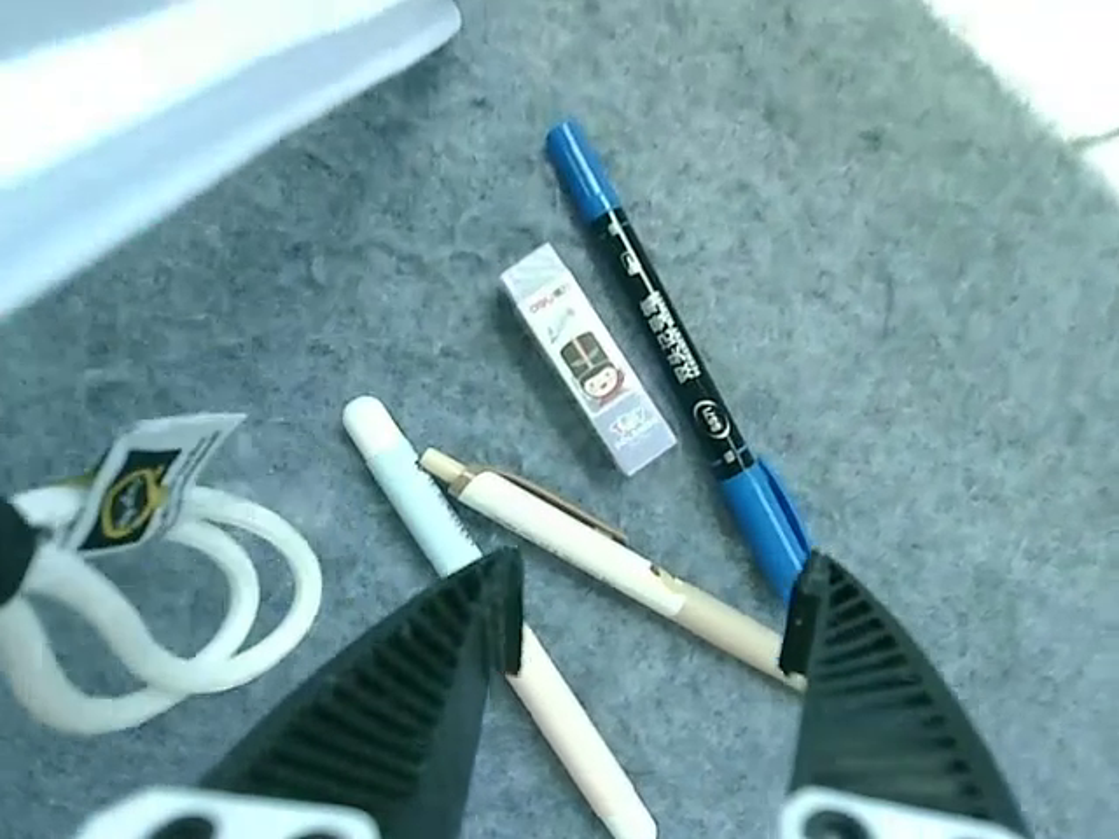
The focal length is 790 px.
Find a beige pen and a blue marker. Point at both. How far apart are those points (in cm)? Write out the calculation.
Beige pen: at (597, 556), depth ≈ 20.6 cm
Blue marker: at (674, 360), depth ≈ 20.5 cm
Difference in the image plane ≈ 5.5 cm
Depth difference = 20.6 − 20.5 = 0.1 cm
Total distance = √(difference in the image plane² + depth difference²) = √(5.5² + 0.1²) = 5.5 cm
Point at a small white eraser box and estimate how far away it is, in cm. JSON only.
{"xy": [584, 360], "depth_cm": 19.8}
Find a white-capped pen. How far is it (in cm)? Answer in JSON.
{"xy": [411, 490], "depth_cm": 20.2}
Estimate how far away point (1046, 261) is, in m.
0.22
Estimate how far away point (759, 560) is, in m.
0.21
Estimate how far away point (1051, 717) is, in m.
0.23
